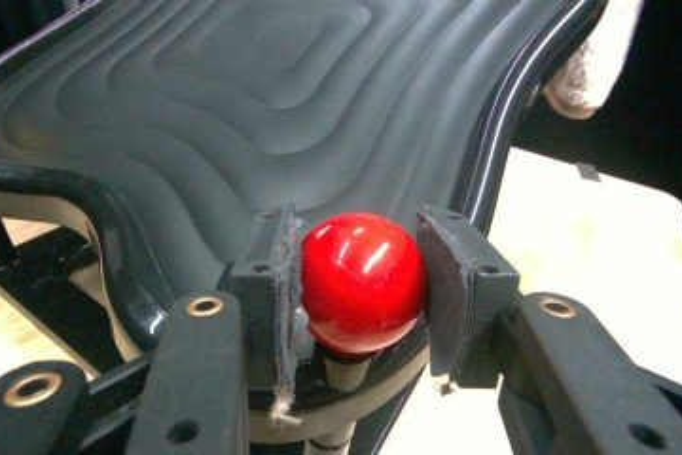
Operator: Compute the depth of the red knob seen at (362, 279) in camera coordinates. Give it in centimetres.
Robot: That's 9.0 cm.
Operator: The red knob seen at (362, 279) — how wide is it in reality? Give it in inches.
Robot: I'd estimate 1.1 in.
